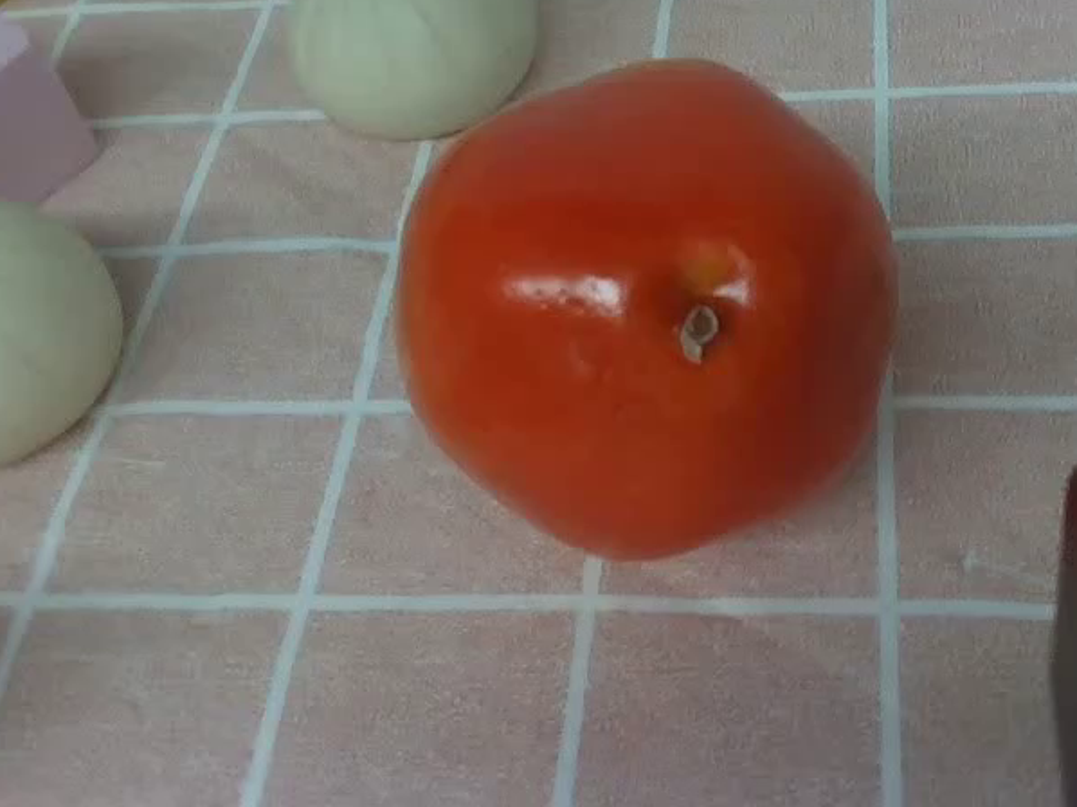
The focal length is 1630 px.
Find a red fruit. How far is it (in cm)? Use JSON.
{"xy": [651, 303], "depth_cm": 21.6}
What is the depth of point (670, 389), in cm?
21.8
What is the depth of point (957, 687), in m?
0.244
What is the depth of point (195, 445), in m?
0.298
